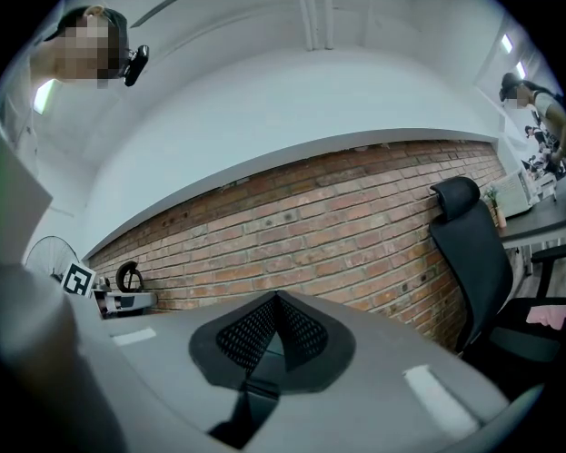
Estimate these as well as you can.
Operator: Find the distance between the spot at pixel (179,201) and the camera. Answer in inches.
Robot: 23.6 inches
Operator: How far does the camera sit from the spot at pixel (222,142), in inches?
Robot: 21.3 inches
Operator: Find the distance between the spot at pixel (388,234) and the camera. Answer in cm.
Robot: 47.7 centimeters
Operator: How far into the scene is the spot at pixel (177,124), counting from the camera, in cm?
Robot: 69.1 centimeters
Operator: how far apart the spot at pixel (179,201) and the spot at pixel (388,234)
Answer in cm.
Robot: 97.7 centimeters
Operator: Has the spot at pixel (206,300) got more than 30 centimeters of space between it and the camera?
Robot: yes
